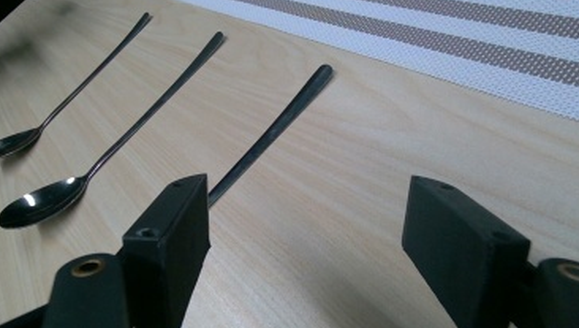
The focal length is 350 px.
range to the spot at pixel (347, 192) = 0.149 meters.
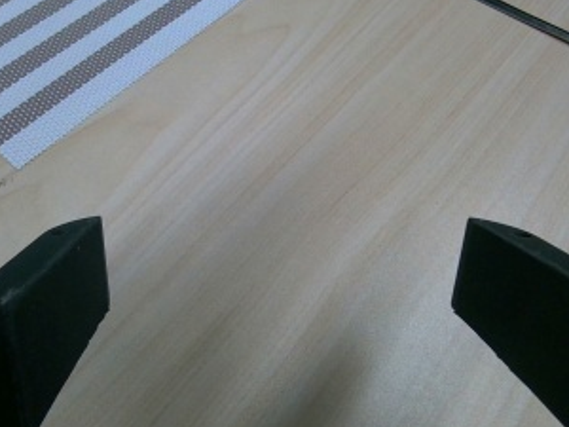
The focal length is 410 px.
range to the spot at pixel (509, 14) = 0.217 meters.
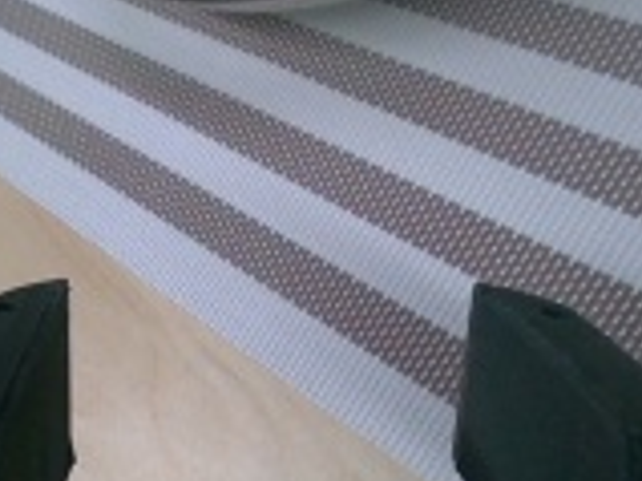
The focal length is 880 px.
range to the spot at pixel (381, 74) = 0.199 meters.
